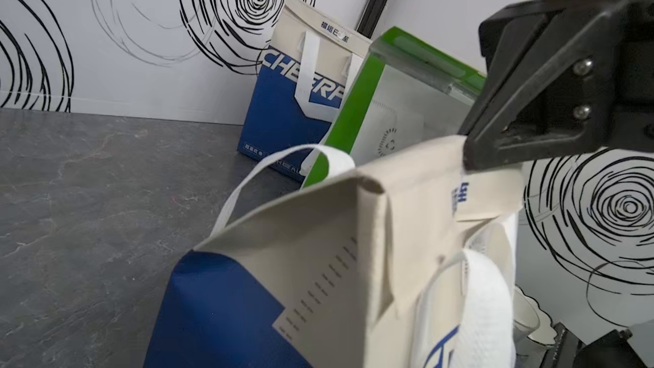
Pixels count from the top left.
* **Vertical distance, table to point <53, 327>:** 0cm
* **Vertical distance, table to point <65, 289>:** 0cm
